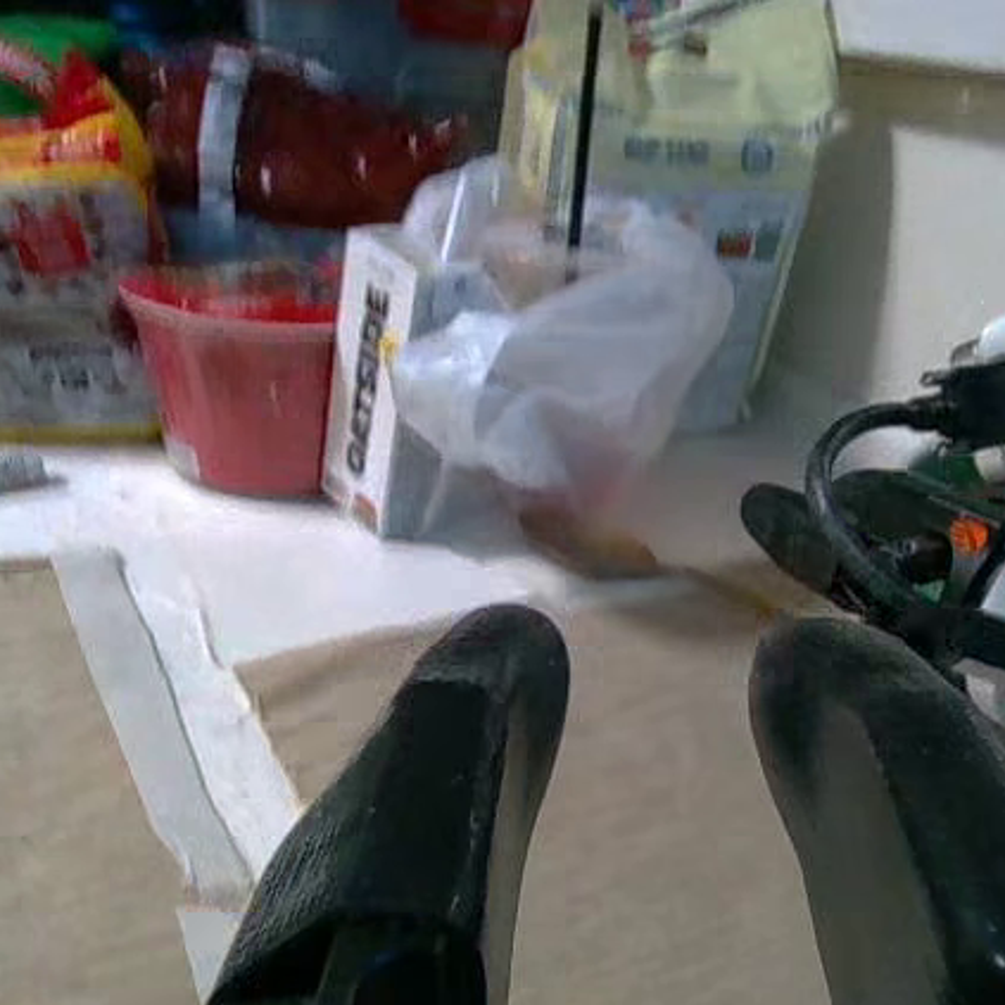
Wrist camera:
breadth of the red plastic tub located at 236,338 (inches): 3.2
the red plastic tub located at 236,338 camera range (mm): 401
